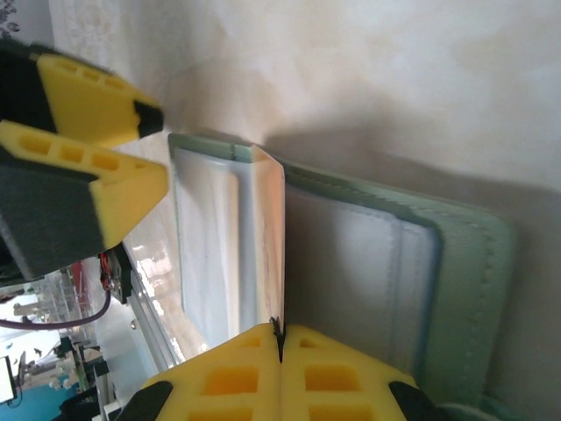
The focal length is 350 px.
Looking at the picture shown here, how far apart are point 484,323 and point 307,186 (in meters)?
0.06

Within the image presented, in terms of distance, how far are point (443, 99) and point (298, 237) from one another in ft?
0.19

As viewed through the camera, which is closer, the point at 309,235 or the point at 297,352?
the point at 297,352

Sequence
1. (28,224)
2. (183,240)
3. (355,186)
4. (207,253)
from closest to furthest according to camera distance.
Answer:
1. (355,186)
2. (28,224)
3. (207,253)
4. (183,240)

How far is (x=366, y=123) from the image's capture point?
0.09 metres

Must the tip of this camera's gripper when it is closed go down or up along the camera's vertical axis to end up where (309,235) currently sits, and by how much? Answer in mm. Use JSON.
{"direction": "up", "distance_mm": 29}

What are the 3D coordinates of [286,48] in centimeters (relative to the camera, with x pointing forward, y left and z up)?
(10.4, -0.2, 5.0)

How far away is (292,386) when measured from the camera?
2.41 inches

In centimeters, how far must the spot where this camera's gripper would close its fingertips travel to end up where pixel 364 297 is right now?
2.6

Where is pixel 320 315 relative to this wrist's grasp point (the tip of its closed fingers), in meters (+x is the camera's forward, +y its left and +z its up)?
(0.017, -0.012, 0.003)

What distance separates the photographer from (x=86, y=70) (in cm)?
18.2

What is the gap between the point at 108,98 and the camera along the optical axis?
18.1 centimetres

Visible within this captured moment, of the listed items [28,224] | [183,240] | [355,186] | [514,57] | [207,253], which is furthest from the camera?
[183,240]

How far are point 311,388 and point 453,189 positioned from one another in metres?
0.05

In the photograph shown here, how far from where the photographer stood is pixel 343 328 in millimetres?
104

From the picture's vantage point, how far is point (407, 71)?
0.07 metres

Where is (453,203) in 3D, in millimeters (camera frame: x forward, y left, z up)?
(72, -36, 2)

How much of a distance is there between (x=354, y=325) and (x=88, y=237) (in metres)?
0.11

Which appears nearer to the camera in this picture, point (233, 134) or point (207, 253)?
point (233, 134)

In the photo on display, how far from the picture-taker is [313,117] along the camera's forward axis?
10.0 centimetres

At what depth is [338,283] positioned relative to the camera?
102 mm

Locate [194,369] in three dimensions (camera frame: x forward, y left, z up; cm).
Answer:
(6.7, 1.7, -3.0)

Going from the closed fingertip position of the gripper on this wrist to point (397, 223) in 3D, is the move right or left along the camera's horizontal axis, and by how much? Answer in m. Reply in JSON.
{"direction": "right", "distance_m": 0.027}

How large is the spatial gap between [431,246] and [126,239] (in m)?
0.33

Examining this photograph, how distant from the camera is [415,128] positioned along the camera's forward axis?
76 millimetres

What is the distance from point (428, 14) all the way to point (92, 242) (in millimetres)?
138

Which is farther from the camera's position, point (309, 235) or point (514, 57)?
point (309, 235)
